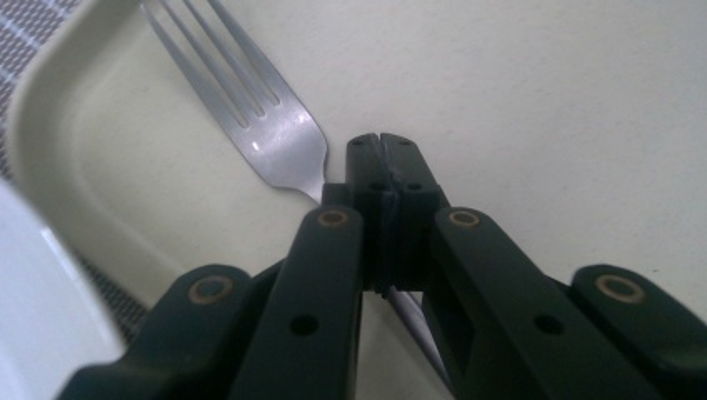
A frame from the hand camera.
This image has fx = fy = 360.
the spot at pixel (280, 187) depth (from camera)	11 cm
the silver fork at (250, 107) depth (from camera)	11 cm
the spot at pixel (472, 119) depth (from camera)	11 cm
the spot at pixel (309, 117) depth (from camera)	11 cm
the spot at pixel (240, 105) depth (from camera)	11 cm
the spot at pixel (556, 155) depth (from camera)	11 cm
